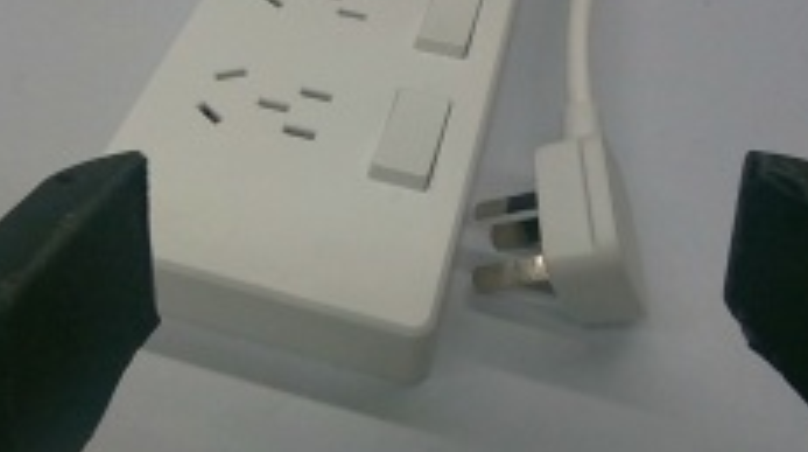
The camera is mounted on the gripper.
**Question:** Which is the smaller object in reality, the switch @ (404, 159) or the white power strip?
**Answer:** The switch

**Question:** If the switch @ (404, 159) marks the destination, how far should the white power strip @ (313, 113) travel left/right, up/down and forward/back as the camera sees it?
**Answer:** Right by 22 millimeters, down by 11 millimeters, back by 11 millimeters

